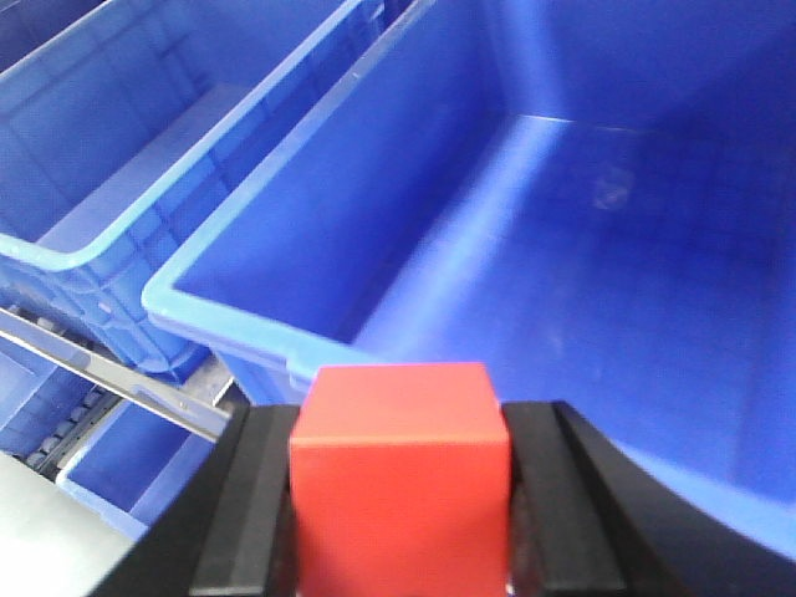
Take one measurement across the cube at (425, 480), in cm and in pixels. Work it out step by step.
Real size ≈ 3.4 cm
Edge pixels: (290, 480), (510, 480)
Size in pixels = 510 − 290 = 220 px
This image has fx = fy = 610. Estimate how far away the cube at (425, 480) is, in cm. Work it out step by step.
Depth = focal length × real size / size in pixels = 610 × 3.4 / 220 = 9.4 cm
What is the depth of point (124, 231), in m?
0.41
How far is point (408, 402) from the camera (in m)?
0.11
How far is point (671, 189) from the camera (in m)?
0.56
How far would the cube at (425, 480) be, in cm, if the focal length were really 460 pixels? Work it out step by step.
Depth = focal length × real size / size in pixels = 460 × 3.4 / 220 = 7.1 cm
